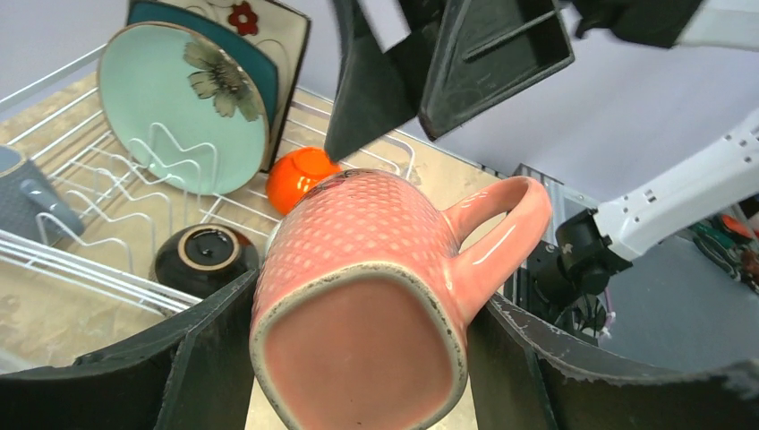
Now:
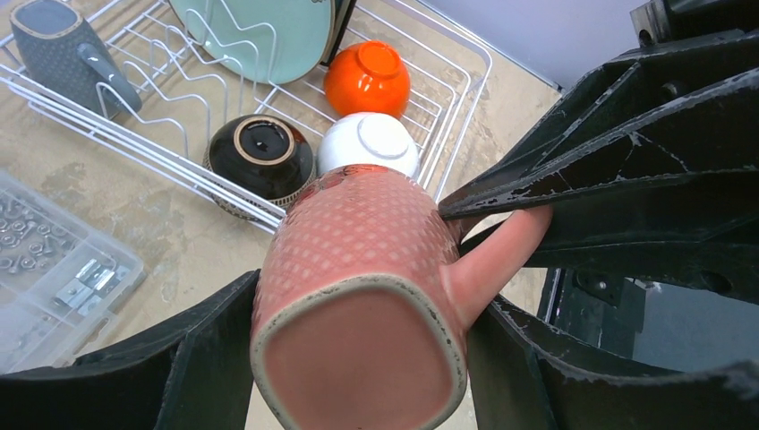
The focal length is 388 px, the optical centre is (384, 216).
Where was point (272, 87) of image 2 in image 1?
[216, 198]
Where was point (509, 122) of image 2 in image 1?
[443, 201]
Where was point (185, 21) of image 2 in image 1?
[130, 149]
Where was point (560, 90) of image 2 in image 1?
[484, 168]
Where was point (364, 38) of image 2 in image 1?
[300, 145]
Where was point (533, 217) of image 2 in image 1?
moved
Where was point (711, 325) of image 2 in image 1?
[664, 362]
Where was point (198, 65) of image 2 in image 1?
[142, 186]
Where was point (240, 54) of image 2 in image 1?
[183, 172]
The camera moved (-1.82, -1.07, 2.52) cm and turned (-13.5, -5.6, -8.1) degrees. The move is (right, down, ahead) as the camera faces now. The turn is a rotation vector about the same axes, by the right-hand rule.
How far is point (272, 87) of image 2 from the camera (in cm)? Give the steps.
Match in image 1: (216, 198)
Lens distortion: small
Corrected for the turn = (216, 198) rotated by (13.5, 5.6, 8.1) degrees = (264, 85)
Disparity in x = 264 − 272 = -8 px, too small to triangulate
Depth by eye ≈ 47.7 cm
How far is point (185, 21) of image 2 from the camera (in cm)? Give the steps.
Match in image 1: (130, 149)
Lens distortion: small
Corrected for the turn = (130, 149) rotated by (13.5, 5.6, 8.1) degrees = (182, 22)
Disparity in x = 182 − 185 = -3 px, too small to triangulate
Depth by eye ≈ 43.5 cm
